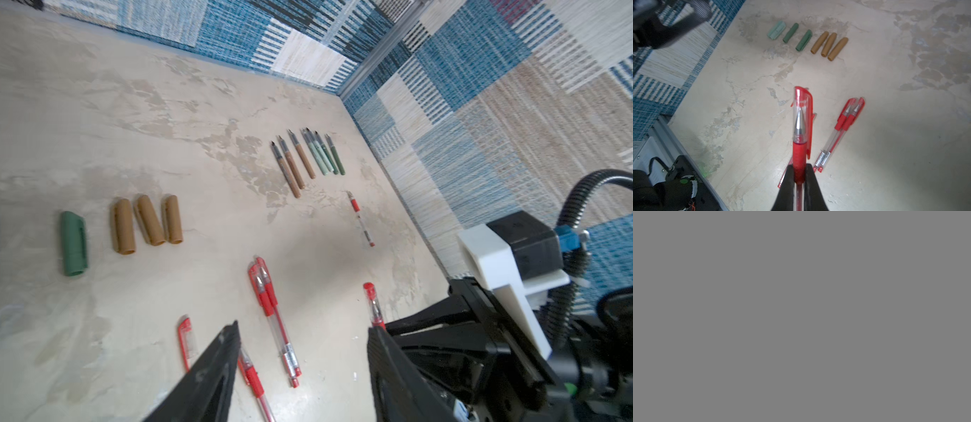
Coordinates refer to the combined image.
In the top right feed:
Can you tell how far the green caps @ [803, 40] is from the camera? About 12.1 inches.
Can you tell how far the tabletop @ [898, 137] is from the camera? About 8.1 inches.
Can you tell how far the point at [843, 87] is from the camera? About 10.1 inches.
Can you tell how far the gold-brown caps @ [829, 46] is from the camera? About 11.0 inches.
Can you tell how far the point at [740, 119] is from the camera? About 12.4 inches.
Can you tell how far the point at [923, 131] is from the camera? About 7.8 inches.
